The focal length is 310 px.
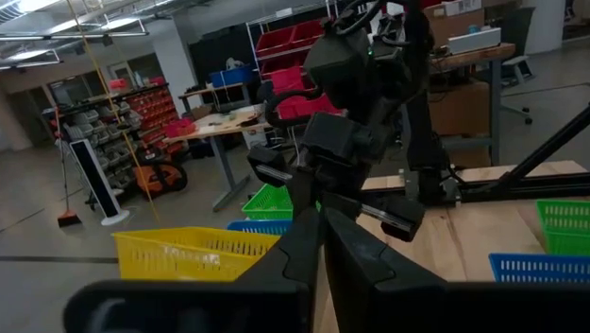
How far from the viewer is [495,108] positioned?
205.6 centimetres

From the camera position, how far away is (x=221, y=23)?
498.0 cm

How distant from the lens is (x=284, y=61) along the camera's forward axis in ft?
14.085

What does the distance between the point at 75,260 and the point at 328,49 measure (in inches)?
125.68

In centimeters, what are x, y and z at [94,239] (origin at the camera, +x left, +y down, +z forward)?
(195.3, 71.4, 296.2)

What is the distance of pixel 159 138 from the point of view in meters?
4.412

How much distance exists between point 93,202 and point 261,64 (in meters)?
2.812

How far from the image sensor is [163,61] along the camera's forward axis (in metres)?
5.237

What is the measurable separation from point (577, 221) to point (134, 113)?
461.5cm

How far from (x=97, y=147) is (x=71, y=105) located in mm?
519

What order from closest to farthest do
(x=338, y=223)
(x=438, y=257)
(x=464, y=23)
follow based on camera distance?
(x=338, y=223) → (x=438, y=257) → (x=464, y=23)

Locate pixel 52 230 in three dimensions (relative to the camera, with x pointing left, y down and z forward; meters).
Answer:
(2.714, 0.713, 3.395)

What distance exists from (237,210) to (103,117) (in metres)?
2.176

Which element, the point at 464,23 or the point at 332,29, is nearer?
the point at 332,29

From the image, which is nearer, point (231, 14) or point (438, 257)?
point (438, 257)

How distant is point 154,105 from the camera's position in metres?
4.585

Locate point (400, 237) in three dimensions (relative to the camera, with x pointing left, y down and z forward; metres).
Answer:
(-0.104, 0.070, 0.299)

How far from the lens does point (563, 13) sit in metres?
4.908

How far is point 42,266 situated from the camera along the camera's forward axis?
2.688 meters

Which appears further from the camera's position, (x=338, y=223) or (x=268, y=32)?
(x=268, y=32)

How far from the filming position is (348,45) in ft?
0.926

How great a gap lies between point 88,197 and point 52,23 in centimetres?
294.0

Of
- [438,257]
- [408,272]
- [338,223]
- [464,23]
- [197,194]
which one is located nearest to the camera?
[408,272]
